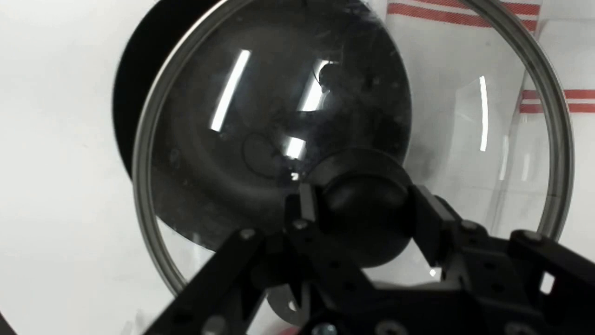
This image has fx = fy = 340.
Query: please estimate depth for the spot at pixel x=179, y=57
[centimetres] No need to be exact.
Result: 20cm
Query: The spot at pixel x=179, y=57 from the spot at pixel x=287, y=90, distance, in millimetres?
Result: 66mm
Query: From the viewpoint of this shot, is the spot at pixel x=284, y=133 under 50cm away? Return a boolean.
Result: true
